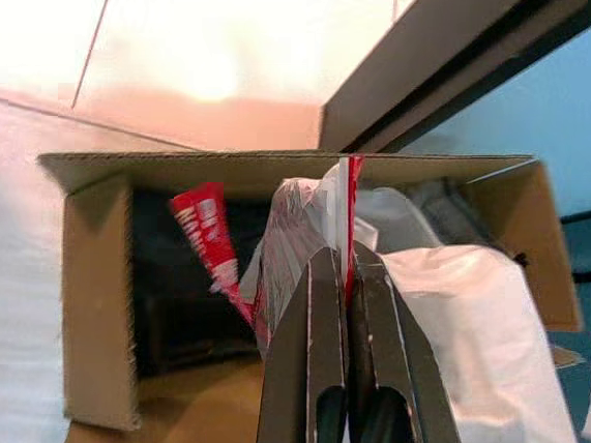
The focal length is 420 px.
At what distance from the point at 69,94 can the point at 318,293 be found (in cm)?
67.5

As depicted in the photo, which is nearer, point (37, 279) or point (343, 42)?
point (37, 279)

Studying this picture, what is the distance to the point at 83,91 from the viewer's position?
2.096ft

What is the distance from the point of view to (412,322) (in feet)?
0.257

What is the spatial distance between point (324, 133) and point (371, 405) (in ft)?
2.620

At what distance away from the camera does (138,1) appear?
0.713 meters

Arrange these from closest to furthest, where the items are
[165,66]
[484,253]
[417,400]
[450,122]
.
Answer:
[417,400] < [484,253] < [450,122] < [165,66]

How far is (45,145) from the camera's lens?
0.599 meters

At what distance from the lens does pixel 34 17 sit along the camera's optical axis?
64.2cm

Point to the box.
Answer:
[94,307]

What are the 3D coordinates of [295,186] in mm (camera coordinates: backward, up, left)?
(-139, 11, 0)

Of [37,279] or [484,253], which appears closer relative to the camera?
[484,253]

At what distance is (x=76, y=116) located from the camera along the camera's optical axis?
2.059ft

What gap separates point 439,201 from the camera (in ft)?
1.471

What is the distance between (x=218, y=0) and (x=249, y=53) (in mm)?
118

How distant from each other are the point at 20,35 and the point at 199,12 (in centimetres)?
28.3

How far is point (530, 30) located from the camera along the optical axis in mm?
377

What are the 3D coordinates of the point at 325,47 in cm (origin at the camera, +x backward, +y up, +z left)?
(-84.0, 35.1, -6.0)
